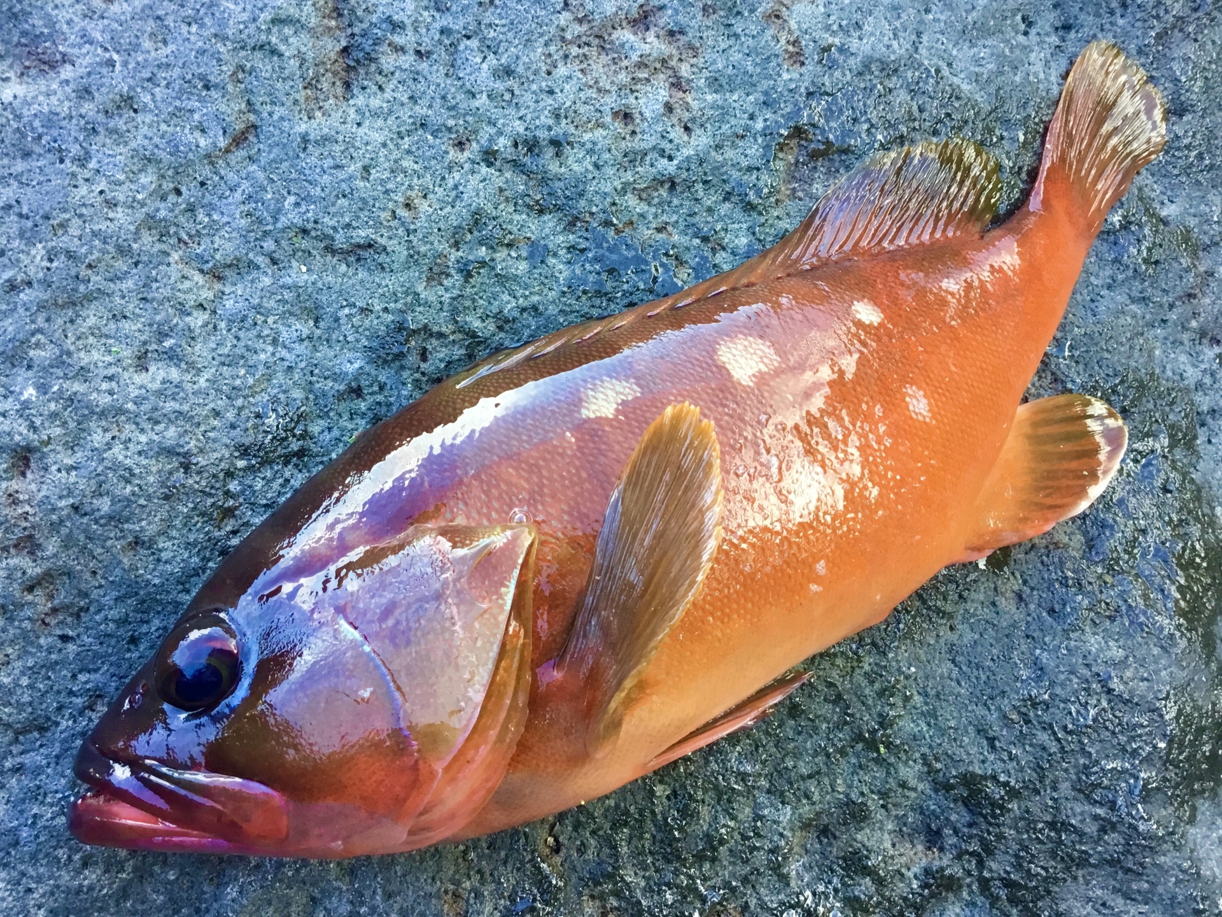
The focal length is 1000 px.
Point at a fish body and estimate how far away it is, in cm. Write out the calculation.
Location: (636, 519)
Edges: (78, 835), (1156, 146)
Apparent span = √((1156 − 78)² + (835 − 146)²) = 1279 px
True span ≈ 32.0 cm
Depth = focal length × true span / apparent span = 1000 × 32.0 / 1279 = 25.0 cm
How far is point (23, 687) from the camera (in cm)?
27.7
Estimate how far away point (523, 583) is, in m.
0.235
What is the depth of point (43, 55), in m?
0.287
